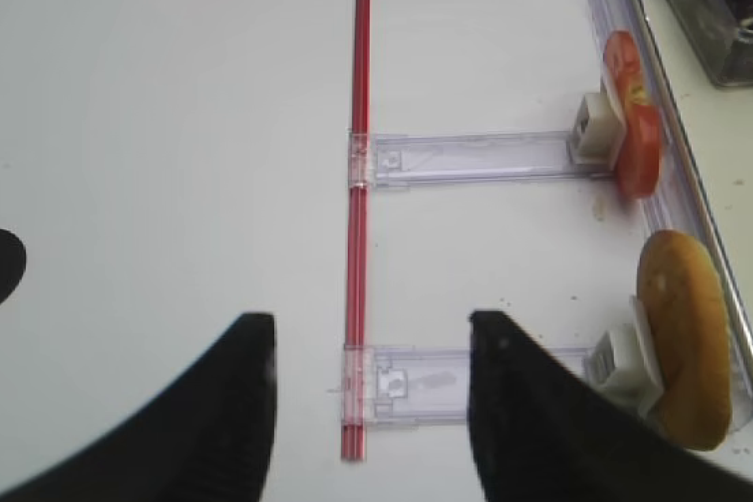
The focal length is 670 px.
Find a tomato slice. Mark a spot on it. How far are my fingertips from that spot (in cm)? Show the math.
Where the fingertips would meet: pixel (374, 359), depth ≈ 12.1 cm
Tomato slice: pixel (637, 167), depth ≈ 33.9 cm
Ahead = object depth − fingertip depth = 33.9 − 12.1 = 21.8 cm
Right of the fingertips ≈ 13.5 cm
Down from the fingertips ≈ -4.7 cm
Total distance = √(ahead² + right² + down²) = √(21.8² + 13.5² + (-4.7)²) = 26.1 cm
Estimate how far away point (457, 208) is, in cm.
38.1
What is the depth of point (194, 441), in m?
0.074
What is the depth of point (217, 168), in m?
0.404
